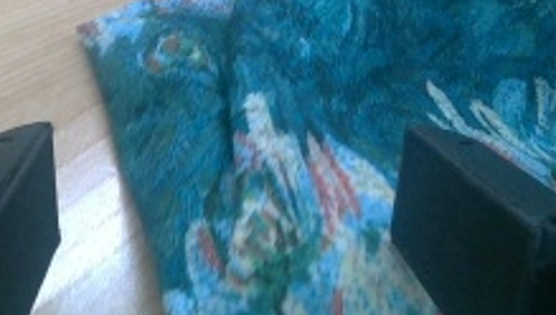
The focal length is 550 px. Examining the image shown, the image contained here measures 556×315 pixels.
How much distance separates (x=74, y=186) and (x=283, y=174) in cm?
5.6

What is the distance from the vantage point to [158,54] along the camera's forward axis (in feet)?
0.485

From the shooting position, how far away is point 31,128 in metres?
0.090

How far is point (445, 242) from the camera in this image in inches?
3.52

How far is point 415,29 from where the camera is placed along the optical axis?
185mm

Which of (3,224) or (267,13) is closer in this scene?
(3,224)

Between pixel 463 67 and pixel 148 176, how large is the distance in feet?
0.364

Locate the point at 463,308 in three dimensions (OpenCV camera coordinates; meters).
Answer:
(0.026, 0.021, 0.085)

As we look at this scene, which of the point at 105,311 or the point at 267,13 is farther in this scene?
the point at 267,13

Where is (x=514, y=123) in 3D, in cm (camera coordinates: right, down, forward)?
(7.3, -1.1, 19.0)

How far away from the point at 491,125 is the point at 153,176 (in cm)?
11.1

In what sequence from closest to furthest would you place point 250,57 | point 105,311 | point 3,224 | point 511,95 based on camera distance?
point 3,224, point 105,311, point 250,57, point 511,95

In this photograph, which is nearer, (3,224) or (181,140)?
(3,224)

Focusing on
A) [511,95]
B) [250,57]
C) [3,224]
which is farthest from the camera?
[511,95]

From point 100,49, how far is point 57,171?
39 mm

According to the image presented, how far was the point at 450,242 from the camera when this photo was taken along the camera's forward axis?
3.48 inches

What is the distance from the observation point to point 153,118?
0.464 ft

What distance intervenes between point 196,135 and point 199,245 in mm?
29

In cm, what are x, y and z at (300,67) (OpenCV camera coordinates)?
(0.6, -2.5, 15.4)

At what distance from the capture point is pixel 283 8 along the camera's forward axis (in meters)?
0.162

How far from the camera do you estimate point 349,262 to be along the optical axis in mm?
123

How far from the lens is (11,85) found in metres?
0.149

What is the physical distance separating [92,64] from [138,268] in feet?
0.212
